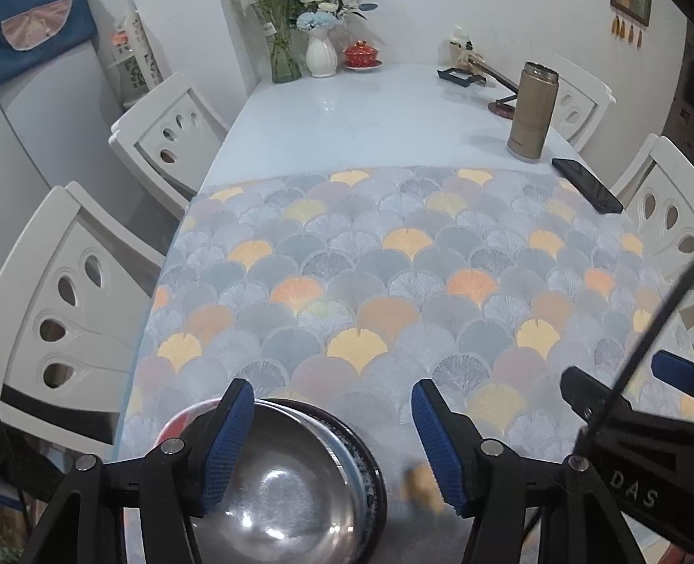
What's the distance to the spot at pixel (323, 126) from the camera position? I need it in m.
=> Looks like 0.583 m.
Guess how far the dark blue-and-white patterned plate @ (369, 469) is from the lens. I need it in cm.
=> Estimated at 21.0 cm.
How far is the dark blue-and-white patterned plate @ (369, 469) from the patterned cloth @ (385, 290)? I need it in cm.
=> About 18.0 cm, straight-line.
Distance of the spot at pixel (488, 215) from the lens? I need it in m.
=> Maybe 0.387 m.
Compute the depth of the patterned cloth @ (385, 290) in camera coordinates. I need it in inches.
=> Around 12.9 in.
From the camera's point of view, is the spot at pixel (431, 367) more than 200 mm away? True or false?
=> True
